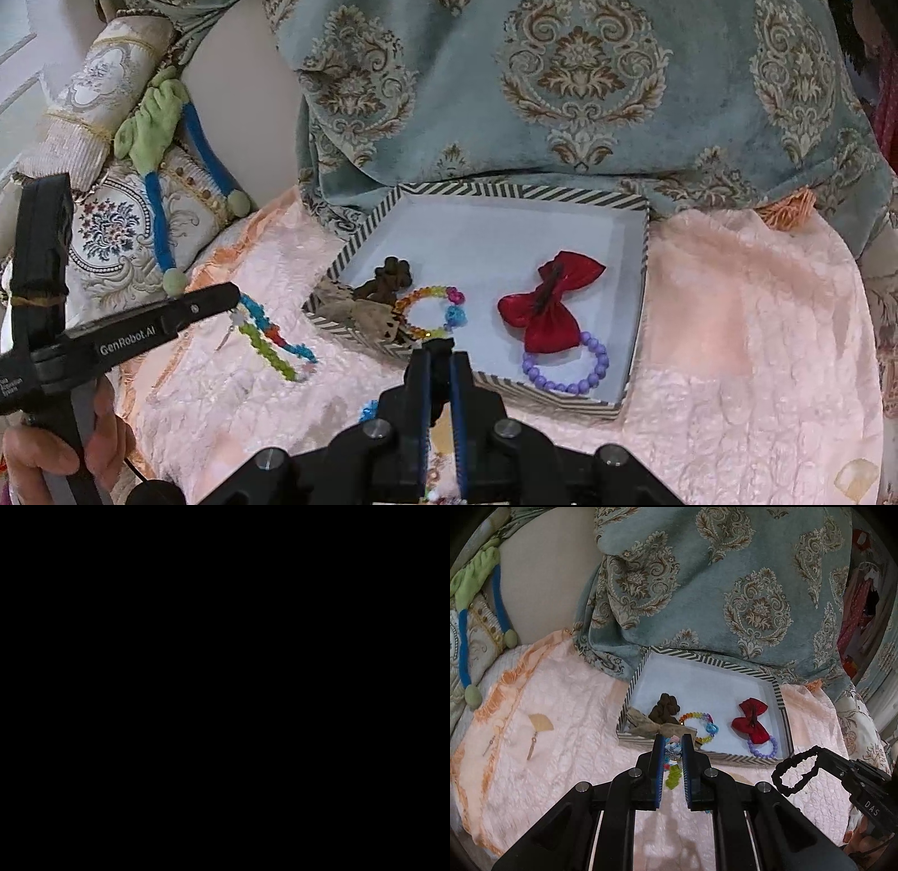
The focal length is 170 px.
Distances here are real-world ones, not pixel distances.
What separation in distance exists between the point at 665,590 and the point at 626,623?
0.120m

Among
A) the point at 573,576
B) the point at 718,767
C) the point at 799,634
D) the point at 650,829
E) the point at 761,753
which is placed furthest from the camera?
the point at 799,634

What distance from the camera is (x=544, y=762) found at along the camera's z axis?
0.706 feet

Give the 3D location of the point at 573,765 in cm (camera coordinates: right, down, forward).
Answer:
(-15.1, 10.7, 21.2)

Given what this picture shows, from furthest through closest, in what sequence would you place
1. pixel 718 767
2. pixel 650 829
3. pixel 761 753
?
1. pixel 761 753
2. pixel 718 767
3. pixel 650 829

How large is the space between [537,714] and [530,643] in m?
0.418

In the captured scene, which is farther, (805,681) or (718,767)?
(805,681)

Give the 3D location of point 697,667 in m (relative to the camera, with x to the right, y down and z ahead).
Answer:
(0.056, -0.066, 0.408)

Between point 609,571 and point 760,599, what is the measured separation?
0.367 m

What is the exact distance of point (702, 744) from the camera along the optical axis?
0.283m

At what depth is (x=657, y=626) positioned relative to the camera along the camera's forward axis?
1.299 feet

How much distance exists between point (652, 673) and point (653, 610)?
0.506 feet

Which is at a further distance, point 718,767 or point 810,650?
point 810,650

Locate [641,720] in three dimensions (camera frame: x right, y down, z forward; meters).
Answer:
(-0.051, 0.041, 0.264)

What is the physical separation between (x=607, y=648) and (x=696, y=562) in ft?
0.979

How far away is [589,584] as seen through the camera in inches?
12.61

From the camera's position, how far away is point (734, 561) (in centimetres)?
32.1

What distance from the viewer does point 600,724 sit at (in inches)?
10.85

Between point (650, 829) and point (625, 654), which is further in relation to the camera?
point (625, 654)

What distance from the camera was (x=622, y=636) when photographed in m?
0.406

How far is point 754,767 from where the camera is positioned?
10.77 inches

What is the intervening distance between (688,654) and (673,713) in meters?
0.159

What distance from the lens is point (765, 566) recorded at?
31.7cm
